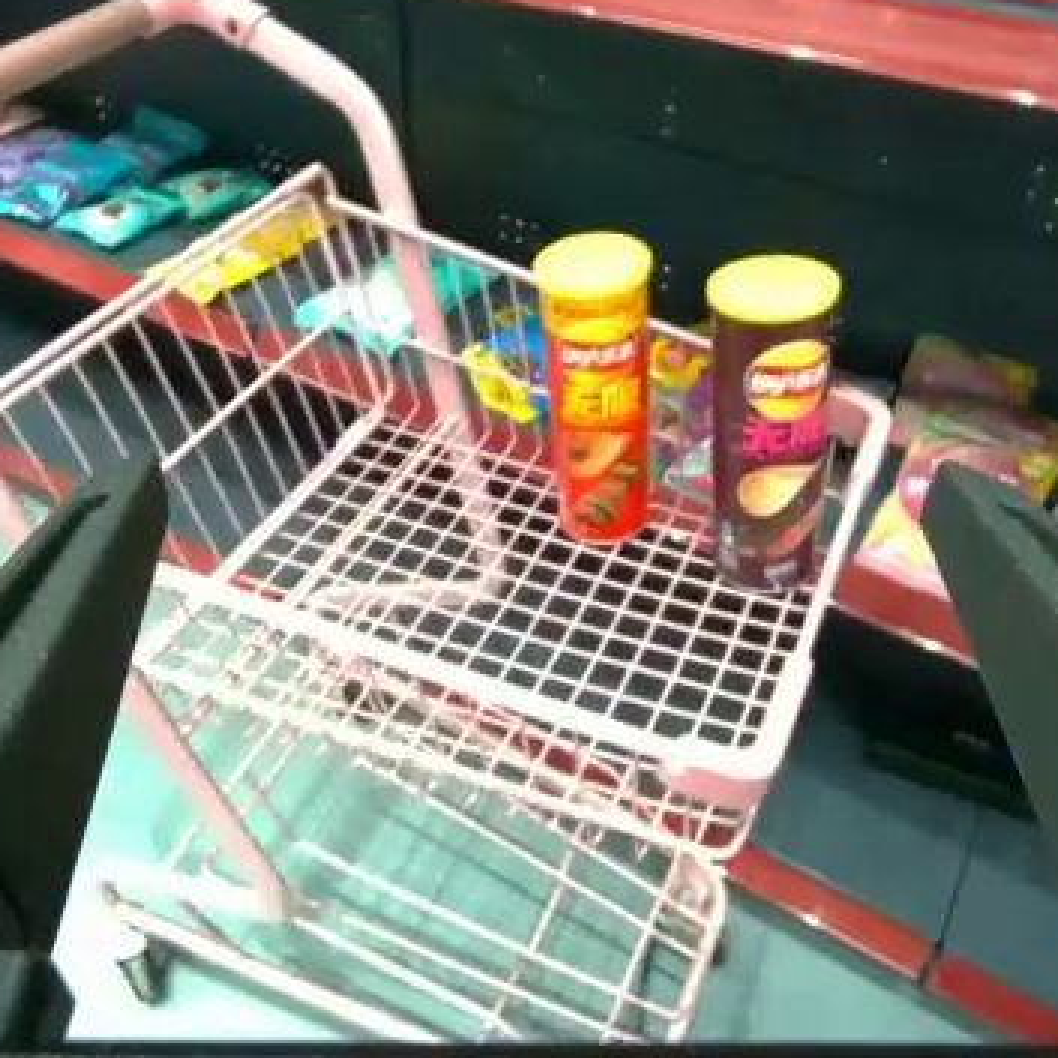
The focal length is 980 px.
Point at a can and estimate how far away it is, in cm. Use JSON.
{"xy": [768, 292], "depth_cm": 52.4}
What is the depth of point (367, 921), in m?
1.116
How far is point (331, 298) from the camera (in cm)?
105.5
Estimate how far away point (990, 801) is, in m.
1.089
